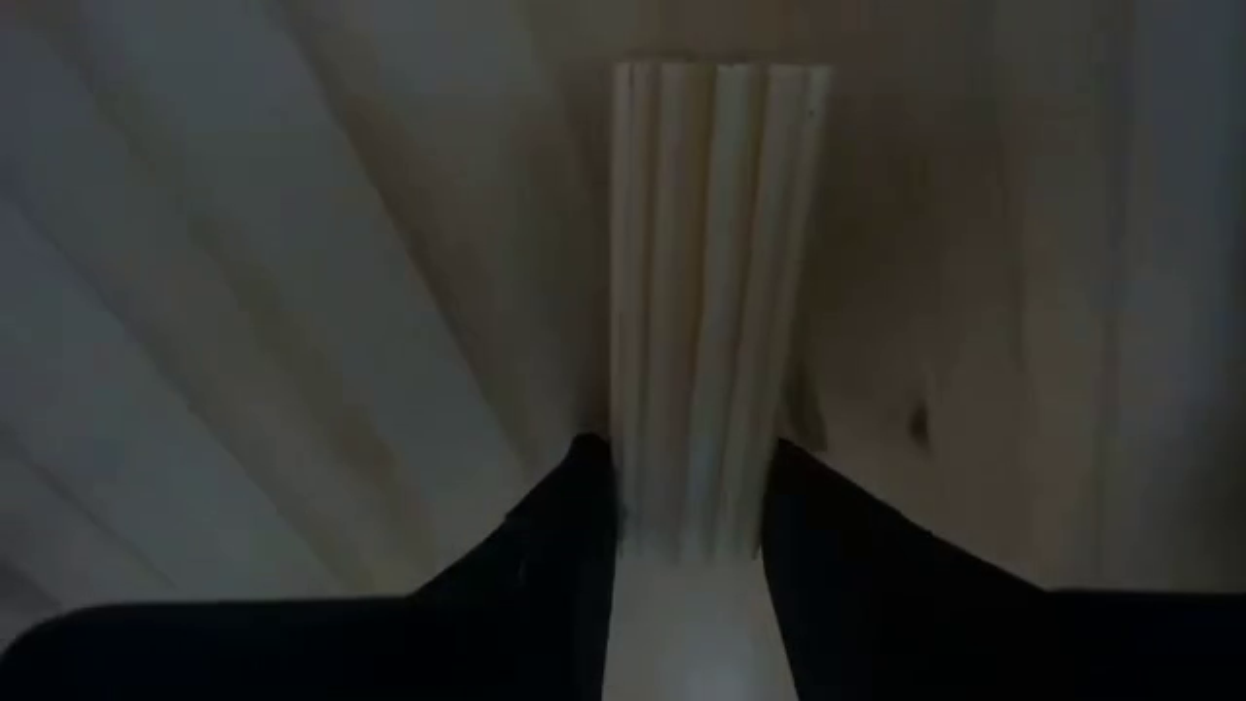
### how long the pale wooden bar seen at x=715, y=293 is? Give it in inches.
Around 3.0 inches, longest side.

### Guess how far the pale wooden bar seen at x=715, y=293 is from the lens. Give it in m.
The camera is 0.088 meters from the pale wooden bar seen at x=715, y=293.

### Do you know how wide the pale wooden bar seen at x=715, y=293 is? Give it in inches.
About 1.1 inches across.

